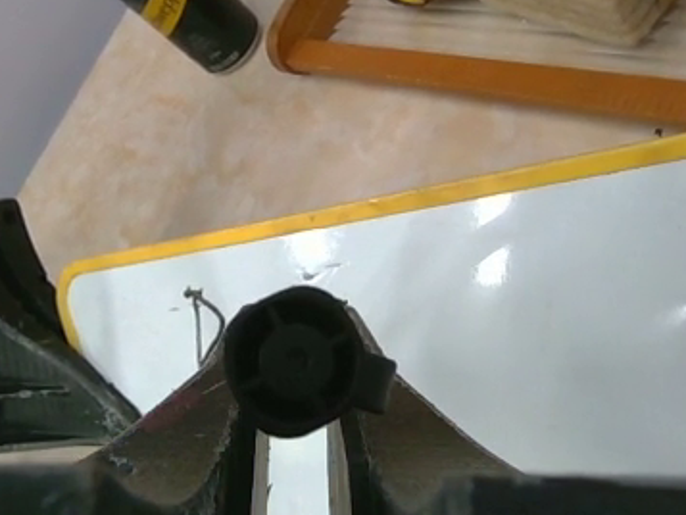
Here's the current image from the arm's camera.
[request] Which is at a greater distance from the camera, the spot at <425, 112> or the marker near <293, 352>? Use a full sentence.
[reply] Checking the spot at <425, 112> against the marker near <293, 352>, the farther from the camera turns out to be the spot at <425, 112>.
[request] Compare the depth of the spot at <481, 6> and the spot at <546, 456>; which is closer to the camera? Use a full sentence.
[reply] Looking at the spot at <481, 6> and the spot at <546, 456>, the camera sits closer to the spot at <546, 456>.
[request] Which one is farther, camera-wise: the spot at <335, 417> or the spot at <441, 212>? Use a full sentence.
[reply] Of the spot at <335, 417> and the spot at <441, 212>, the one farther from the camera is the spot at <441, 212>.
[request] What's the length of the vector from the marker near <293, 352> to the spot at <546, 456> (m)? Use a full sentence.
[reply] A straight line from the marker near <293, 352> to the spot at <546, 456> would be 0.136 m long.
